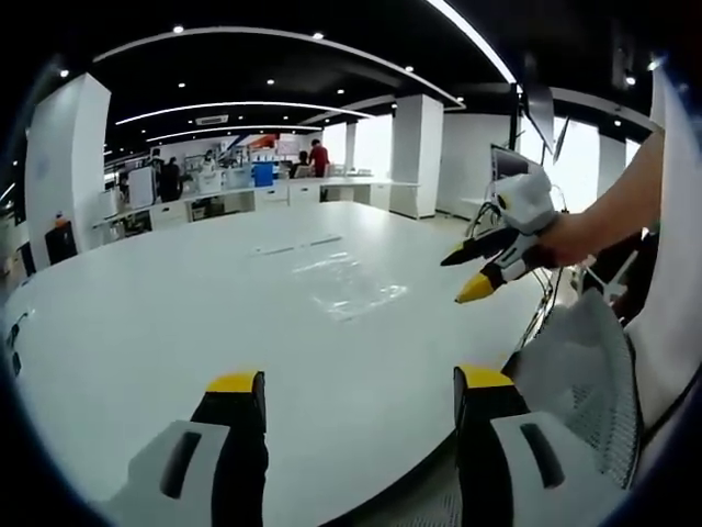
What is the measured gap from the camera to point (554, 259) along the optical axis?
0.240 metres

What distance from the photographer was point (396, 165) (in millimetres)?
4491

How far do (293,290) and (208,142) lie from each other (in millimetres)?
7145

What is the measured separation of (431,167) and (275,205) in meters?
3.260

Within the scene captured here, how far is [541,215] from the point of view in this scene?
0.220 meters

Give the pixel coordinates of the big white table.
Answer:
[154,318]

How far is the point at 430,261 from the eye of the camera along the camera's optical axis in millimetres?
609

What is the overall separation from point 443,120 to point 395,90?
1370mm

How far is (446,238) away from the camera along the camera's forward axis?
813 millimetres

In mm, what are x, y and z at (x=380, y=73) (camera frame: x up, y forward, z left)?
(3273, 2977, -385)

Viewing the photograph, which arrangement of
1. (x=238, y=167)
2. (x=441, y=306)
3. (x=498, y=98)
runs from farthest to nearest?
(x=498, y=98)
(x=238, y=167)
(x=441, y=306)

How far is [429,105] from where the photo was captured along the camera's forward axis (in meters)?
3.669

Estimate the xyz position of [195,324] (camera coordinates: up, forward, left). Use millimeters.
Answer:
(-103, 314, 274)

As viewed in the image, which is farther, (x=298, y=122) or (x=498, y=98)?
(x=298, y=122)

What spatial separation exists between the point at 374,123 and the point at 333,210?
5215 millimetres

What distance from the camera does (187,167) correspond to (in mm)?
4550

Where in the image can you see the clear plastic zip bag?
[351, 288]

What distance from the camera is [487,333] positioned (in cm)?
33.6

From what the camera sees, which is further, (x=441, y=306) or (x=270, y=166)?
(x=270, y=166)
